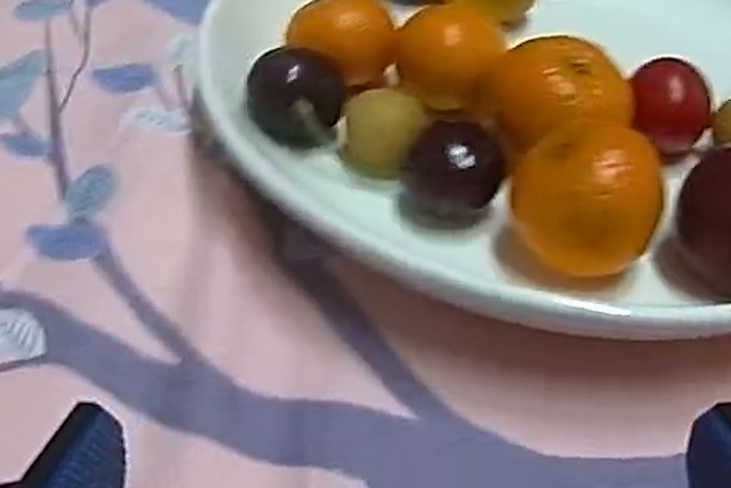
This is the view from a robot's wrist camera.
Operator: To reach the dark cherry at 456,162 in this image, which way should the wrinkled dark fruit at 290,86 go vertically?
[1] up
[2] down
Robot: [2]
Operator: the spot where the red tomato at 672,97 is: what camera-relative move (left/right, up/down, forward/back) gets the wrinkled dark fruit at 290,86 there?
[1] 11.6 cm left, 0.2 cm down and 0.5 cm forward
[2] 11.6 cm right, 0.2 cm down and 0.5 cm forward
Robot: [2]
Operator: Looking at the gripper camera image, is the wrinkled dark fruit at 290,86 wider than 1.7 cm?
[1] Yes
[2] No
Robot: [1]
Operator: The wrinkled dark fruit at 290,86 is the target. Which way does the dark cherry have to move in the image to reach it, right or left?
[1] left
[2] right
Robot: [1]
